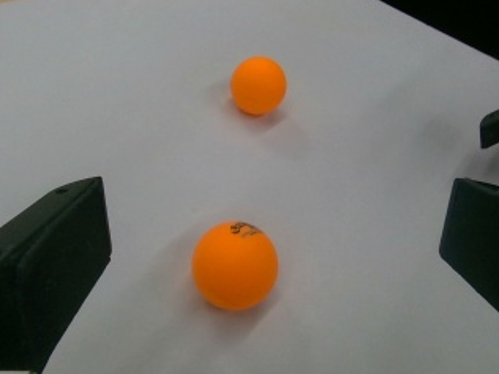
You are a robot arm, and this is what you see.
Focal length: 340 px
**Range to the orange ball at (234, 259)?
1: 7.3 cm
2: 5.2 cm
3: 14.5 cm
4: 10.3 cm**
3

**Is the orange ball at (234, 259) more than 8 cm wide, edge to edge?
1: Yes
2: No**
2

